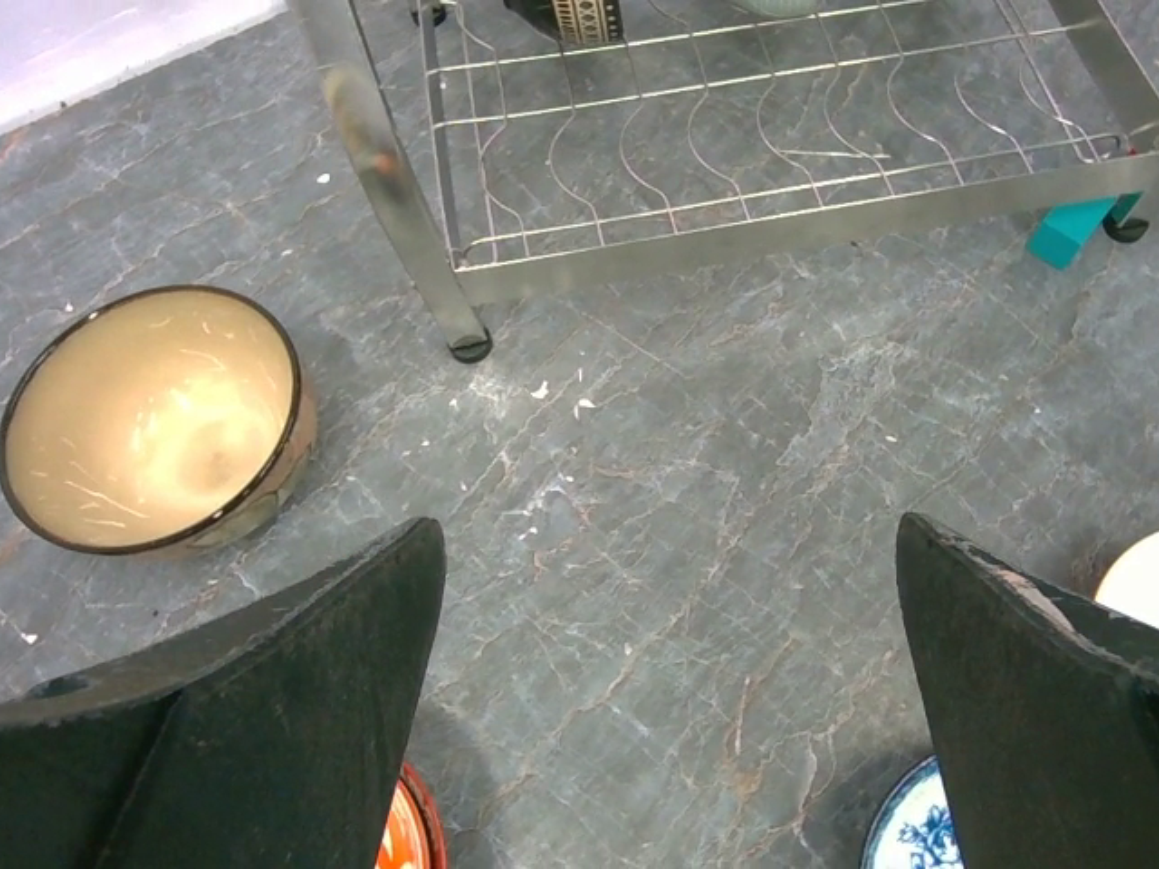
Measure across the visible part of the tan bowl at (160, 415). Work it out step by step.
True span ≈ 13.4 cm
Opposite edges: (2, 420), (316, 420)
Span in pixels = 316 - 2 = 314 px
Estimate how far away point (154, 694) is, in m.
0.070
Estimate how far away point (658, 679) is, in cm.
35.7
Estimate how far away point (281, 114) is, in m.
0.492
